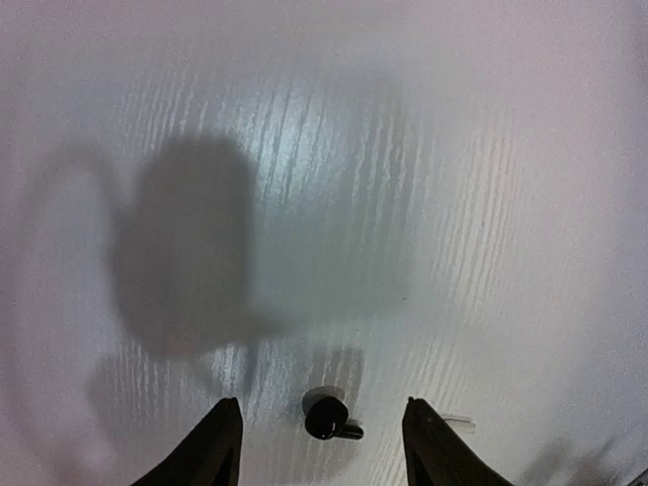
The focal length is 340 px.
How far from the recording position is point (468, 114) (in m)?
0.124

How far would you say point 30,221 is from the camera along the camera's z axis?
3.70 inches

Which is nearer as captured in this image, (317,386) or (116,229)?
(116,229)

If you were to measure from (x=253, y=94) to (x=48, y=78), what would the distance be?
78 mm

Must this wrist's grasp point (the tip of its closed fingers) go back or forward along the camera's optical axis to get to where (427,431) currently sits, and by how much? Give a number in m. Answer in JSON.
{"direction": "back", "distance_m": 0.018}

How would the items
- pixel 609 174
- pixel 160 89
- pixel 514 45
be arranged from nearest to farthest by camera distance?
1. pixel 160 89
2. pixel 514 45
3. pixel 609 174

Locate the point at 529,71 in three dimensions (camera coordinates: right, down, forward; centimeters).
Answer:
(9.7, -7.8, 12.7)

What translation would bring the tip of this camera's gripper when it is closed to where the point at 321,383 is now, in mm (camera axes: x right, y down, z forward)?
(0, 5, 37)

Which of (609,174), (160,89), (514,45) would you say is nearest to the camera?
(160,89)

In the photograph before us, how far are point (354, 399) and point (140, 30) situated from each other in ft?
0.540

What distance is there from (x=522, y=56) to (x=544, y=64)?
1.6 cm

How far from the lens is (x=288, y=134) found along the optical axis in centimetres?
11.0

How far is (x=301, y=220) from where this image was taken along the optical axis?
0.117 metres

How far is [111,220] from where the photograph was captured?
10.2 cm

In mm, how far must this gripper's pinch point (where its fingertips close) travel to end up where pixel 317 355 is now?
35

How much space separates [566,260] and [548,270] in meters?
0.016

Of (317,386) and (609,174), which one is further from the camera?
(609,174)

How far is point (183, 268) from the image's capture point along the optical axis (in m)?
0.110

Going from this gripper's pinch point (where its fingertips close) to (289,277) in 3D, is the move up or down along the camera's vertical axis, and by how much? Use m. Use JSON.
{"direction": "up", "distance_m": 0.039}

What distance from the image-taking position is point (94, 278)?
103 millimetres

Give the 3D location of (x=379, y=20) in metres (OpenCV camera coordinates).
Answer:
(0.022, -0.081, 0.110)

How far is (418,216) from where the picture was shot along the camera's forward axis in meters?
0.126

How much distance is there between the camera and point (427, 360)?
5.50 inches

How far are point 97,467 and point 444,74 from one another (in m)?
0.233

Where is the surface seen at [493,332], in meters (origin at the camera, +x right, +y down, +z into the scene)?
(0.082, 0.045, 0.147)

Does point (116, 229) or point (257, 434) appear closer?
point (116, 229)

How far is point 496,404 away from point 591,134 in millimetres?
159
